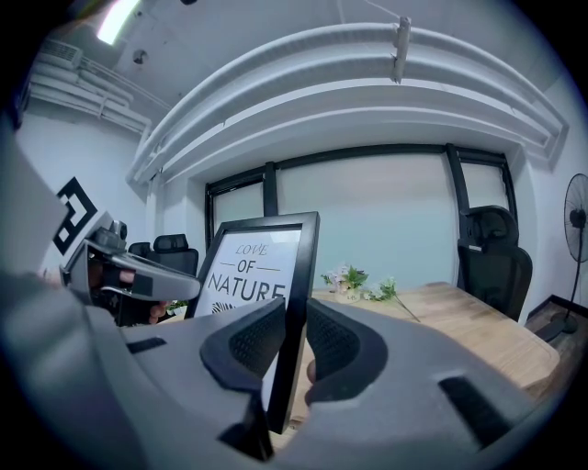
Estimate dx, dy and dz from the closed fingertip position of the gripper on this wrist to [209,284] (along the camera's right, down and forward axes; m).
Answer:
(-0.094, 0.009, 0.034)

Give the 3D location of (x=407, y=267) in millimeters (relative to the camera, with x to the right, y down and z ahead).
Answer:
(886, 293, 911)

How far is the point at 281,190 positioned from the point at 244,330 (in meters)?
1.301

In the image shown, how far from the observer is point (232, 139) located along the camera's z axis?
3.498ft

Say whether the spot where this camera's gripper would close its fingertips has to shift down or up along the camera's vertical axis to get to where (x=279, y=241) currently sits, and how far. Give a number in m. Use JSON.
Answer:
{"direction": "up", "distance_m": 0.042}

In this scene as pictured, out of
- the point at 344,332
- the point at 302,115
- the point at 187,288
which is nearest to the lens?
the point at 344,332

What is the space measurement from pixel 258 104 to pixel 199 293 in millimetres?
1134

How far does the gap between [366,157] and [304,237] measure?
4.098ft

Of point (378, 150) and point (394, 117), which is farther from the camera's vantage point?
point (378, 150)

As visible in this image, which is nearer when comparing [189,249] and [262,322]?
[262,322]

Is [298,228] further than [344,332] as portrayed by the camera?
Yes

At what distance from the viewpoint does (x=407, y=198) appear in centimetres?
92.0

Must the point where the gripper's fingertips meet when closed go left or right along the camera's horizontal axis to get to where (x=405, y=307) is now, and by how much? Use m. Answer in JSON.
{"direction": "right", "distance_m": 0.475}

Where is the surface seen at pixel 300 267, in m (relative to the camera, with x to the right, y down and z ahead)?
(0.004, 0.032, 0.120)

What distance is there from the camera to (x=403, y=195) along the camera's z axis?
36.65 inches

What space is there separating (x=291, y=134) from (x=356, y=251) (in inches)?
40.32

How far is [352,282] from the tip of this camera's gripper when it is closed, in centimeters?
57.2

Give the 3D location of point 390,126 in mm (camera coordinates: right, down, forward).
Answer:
(639, -709, 691)

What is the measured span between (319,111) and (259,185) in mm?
847

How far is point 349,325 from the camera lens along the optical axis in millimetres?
67

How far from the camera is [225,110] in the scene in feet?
2.370

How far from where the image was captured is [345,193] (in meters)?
1.093

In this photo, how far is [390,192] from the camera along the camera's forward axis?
3.184ft

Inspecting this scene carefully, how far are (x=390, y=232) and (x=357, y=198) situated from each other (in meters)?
0.380

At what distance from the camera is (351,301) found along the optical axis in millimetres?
589

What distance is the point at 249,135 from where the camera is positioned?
3.355 ft

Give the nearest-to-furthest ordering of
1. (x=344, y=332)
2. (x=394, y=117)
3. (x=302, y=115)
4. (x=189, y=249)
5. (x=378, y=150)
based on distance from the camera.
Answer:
(x=344, y=332) < (x=394, y=117) < (x=302, y=115) < (x=378, y=150) < (x=189, y=249)
